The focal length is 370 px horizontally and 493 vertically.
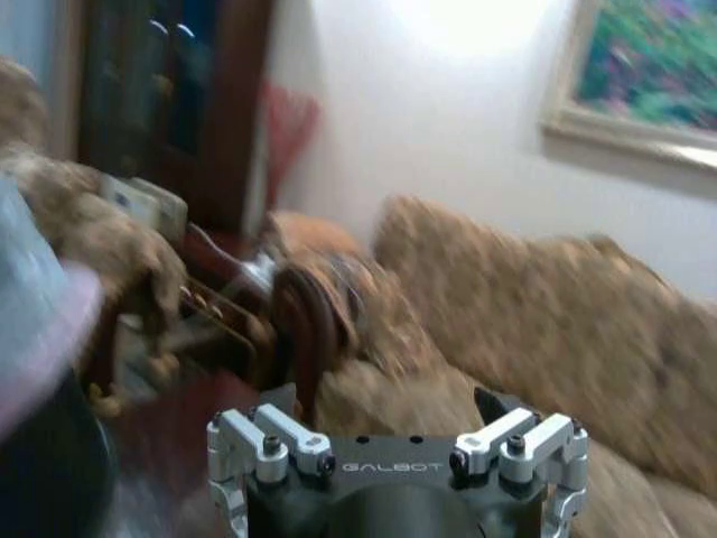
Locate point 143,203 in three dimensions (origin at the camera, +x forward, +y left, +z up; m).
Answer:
(1.951, 1.171, 0.290)

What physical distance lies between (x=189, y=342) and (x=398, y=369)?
3.276 ft

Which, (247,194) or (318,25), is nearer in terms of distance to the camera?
(318,25)

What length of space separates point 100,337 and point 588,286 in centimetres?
172.8

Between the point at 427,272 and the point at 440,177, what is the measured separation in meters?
0.510

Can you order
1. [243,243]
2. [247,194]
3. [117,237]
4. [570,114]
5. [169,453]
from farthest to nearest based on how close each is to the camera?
[247,194] → [243,243] → [570,114] → [117,237] → [169,453]

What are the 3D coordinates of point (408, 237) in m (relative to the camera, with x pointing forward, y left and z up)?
(1.792, -0.224, 0.142)

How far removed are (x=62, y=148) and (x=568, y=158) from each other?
3.561 metres

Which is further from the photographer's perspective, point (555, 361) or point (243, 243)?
point (243, 243)

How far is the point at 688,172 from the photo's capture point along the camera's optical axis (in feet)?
5.158

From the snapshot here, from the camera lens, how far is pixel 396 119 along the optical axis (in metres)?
2.128

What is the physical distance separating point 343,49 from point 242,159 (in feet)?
2.886

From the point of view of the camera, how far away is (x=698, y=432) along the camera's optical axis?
4.258ft

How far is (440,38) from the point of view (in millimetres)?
1993

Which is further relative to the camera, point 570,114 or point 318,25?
point 318,25

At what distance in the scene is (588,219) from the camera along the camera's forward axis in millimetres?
1738

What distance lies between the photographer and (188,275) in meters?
1.684

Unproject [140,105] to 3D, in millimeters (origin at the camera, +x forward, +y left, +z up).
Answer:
(2509, 1531, 878)

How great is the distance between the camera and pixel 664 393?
1.361 meters

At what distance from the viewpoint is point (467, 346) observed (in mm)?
1633

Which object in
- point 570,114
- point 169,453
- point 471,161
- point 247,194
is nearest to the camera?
point 169,453

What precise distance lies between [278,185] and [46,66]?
207.5 centimetres

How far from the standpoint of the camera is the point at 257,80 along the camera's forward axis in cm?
245.9
